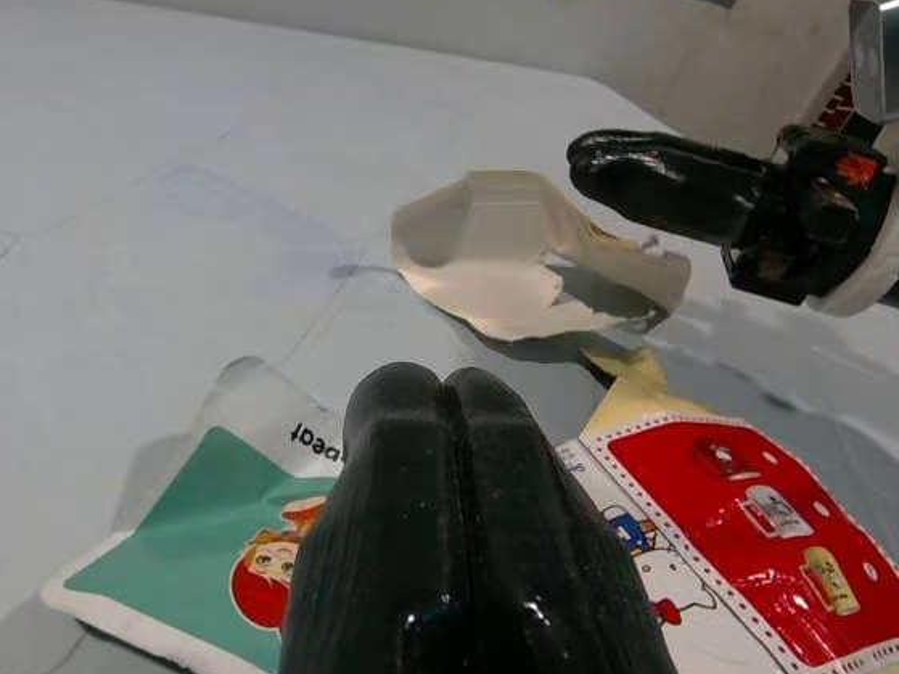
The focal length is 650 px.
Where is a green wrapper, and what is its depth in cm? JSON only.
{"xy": [200, 552], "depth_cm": 14.5}
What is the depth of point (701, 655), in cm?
15.4
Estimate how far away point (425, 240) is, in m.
0.290
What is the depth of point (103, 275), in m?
0.237
